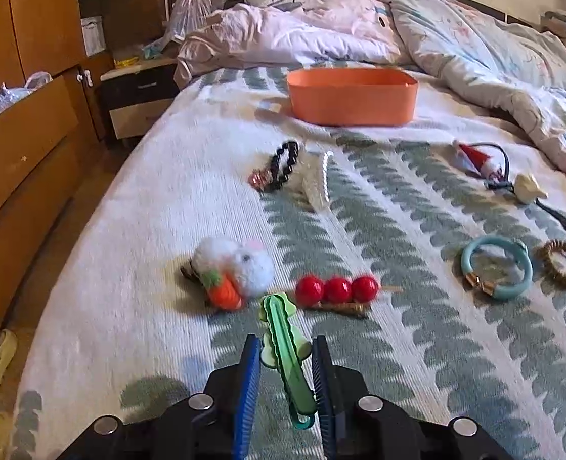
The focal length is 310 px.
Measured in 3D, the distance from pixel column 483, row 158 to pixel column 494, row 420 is 12 inches.
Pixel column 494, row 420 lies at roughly 5 inches from the camera.
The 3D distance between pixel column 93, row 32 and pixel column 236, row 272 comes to 72 inches.
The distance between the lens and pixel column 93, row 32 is 48 inches.
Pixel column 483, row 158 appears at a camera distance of 12 inches.
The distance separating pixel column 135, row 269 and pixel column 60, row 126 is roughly 38 inches.
